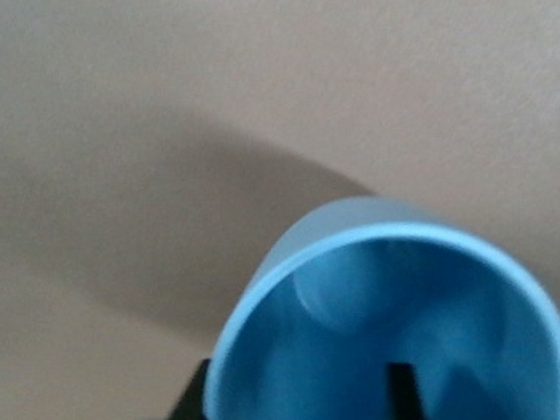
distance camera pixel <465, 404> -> 16.6 cm
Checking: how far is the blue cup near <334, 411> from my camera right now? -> 18.5 cm
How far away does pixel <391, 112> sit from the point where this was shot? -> 21.3 cm
